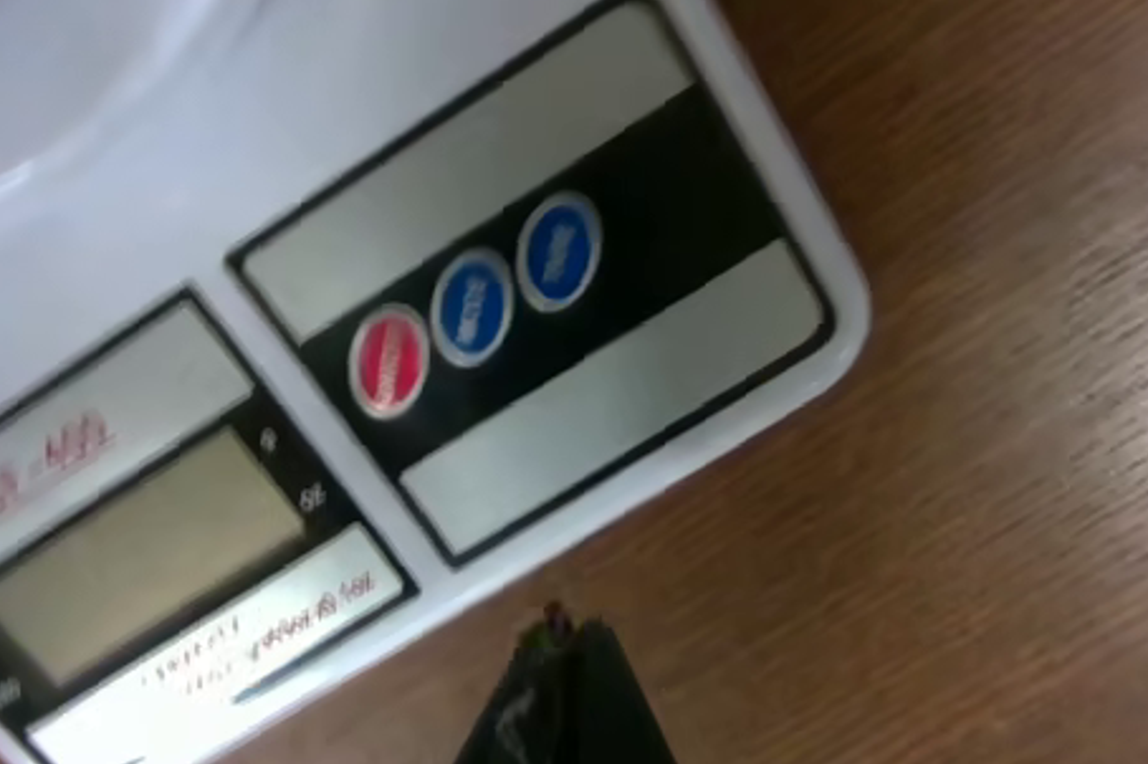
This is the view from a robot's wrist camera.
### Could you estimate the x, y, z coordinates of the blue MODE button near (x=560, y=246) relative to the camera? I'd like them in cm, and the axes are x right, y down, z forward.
(-0.3, -1.8, 11.2)

